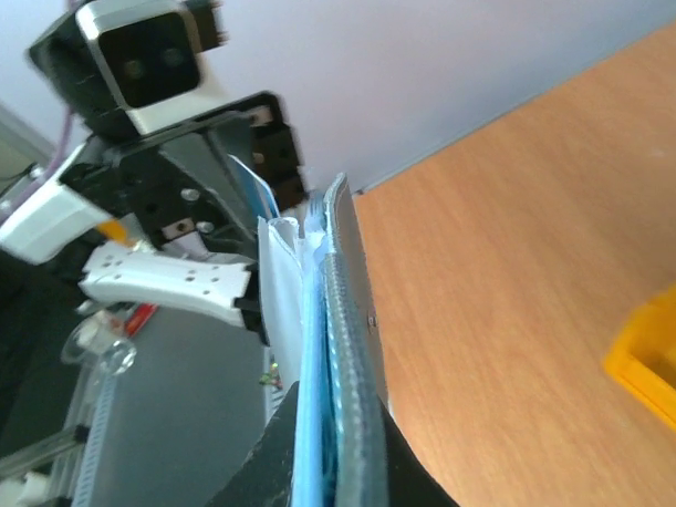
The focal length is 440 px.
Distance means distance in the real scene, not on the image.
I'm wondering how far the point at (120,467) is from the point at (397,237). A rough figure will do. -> 55 cm.
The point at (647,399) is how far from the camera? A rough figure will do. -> 36 cm.
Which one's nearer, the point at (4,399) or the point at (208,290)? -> The point at (208,290).
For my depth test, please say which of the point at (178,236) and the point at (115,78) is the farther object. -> The point at (178,236).
